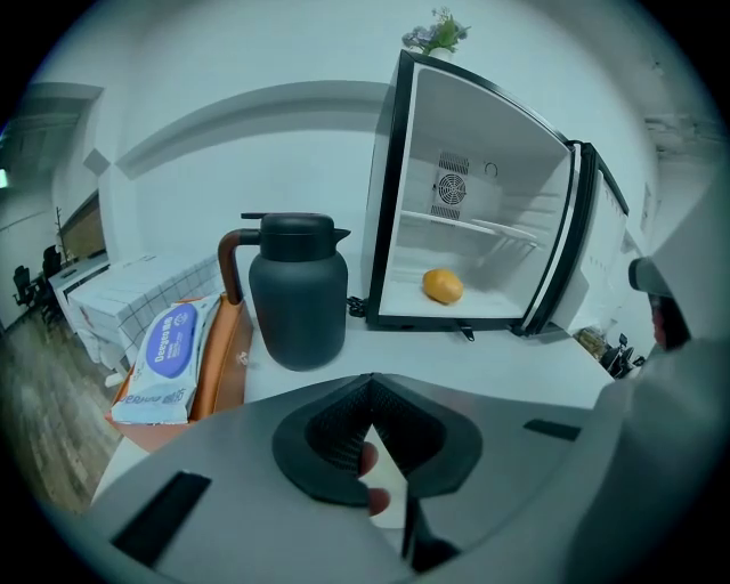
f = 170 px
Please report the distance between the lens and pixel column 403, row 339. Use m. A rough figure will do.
0.34m
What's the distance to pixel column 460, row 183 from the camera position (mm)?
389mm
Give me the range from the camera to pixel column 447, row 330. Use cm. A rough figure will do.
37cm
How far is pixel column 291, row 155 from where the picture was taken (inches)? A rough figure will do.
25in
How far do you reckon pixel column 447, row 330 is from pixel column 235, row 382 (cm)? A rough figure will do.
41cm
